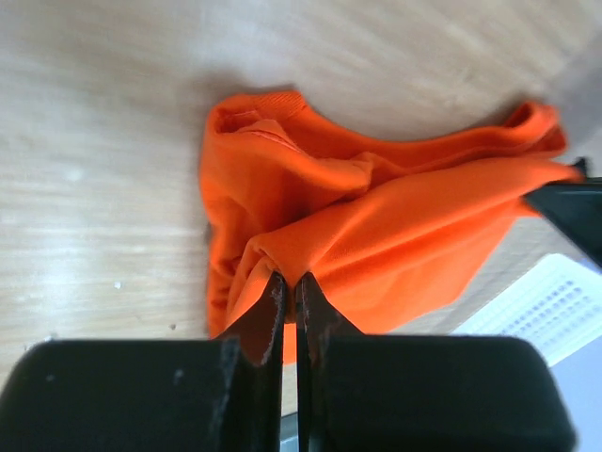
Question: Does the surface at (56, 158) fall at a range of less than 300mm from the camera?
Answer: Yes.

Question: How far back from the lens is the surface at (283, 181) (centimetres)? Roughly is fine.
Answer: Roughly 16cm from the viewpoint.

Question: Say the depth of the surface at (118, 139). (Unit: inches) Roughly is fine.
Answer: 5in.

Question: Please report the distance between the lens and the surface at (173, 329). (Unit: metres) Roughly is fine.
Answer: Close to 0.24m.

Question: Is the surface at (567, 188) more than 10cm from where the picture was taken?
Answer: Yes.

